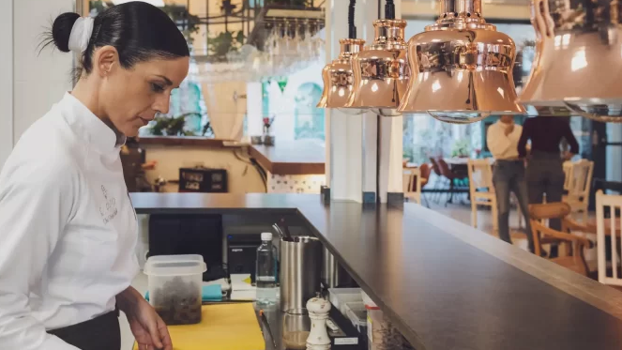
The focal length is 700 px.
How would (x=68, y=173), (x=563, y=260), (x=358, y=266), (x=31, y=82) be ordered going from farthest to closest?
(x=563, y=260), (x=31, y=82), (x=358, y=266), (x=68, y=173)

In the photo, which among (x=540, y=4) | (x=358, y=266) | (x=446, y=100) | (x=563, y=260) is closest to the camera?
(x=540, y=4)

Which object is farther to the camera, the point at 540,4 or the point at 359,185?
the point at 359,185

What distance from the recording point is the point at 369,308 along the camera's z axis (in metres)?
1.86

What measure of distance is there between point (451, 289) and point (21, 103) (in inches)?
88.2

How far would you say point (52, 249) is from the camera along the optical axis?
4.43 feet

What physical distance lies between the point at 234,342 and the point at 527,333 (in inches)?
39.4

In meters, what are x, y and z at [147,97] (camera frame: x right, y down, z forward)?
(-0.37, -0.17, 1.56)

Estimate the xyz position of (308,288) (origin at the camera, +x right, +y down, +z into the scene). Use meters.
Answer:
(-0.01, 0.39, 2.41)

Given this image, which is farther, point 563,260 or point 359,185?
point 563,260

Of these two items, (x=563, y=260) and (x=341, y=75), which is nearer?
(x=341, y=75)

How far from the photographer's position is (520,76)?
70.5 inches

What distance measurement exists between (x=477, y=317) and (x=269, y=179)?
3736mm

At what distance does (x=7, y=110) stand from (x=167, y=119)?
2.20 metres

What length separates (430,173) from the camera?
11157 millimetres

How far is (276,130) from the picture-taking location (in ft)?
17.4

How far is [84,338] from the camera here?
1.52 metres

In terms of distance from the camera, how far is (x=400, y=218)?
2.89 m

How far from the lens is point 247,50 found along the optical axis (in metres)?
5.11

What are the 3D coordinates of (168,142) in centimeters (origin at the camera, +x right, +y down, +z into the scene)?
(-109, -25, 533)

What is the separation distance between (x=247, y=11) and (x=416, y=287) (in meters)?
3.66

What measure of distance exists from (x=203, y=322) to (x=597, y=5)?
1.87m

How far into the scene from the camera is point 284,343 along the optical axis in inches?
79.3
